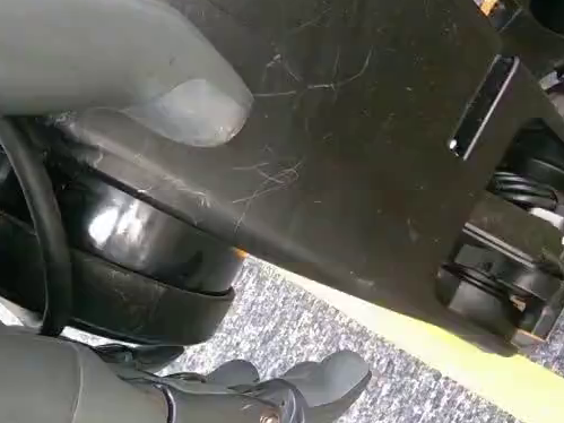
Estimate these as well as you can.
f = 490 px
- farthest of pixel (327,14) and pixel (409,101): pixel (409,101)
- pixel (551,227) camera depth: 0.202 meters
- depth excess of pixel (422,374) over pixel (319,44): 0.760 meters
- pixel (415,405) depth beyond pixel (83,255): 0.769 meters
